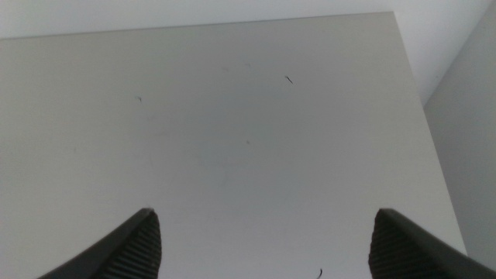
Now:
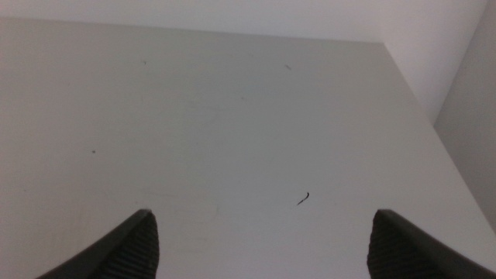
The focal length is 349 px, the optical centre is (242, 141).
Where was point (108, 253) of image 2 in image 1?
on the gripper
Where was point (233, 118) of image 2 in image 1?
[248, 177]
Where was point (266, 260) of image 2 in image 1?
out of view
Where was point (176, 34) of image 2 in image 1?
[165, 41]
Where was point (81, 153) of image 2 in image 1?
hidden
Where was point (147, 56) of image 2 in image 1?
[144, 90]
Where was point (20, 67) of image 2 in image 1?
[24, 132]
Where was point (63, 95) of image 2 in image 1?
[81, 171]
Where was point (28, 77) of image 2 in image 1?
[37, 148]
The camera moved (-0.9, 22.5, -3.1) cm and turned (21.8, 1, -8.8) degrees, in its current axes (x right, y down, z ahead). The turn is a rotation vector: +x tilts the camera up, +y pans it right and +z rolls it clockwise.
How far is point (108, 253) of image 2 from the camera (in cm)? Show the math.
In image 1: it moves with the camera, so can't triangulate
Estimated depth ≈ 8.5 cm
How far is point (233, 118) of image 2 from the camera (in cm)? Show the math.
In image 1: (248, 177)
Lens distortion: small
With the camera's turn undone = (248, 177) rotated by (-21.8, -1, 8.8) degrees = (225, 324)
Parallax in y = 324 - 118 = 206 px
Pixels from centre = 324 - 141 = 183 px
Depth = (focal length × move down - pixels from centre × move ahead) / parallax = (349 × 22.5 - 183 × (-3.1)) / 206 = (7852.5 - (-567.3)) / 206 = 8419.8 / 206 = 40.9 cm
